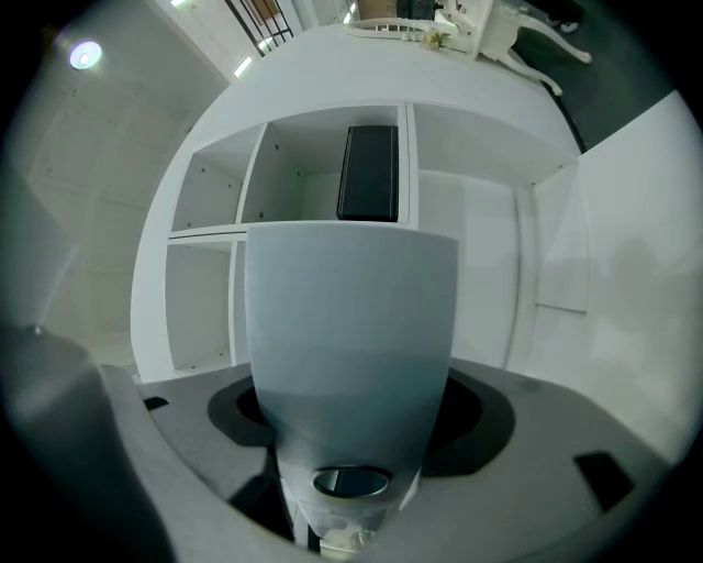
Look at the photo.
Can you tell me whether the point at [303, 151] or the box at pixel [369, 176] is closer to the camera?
The box at pixel [369, 176]

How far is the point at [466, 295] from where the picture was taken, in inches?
18 in

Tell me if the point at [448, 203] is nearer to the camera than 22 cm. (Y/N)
N

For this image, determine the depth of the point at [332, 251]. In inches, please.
2 in

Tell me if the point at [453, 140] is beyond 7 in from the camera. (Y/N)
Y

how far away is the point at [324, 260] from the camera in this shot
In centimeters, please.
5 cm

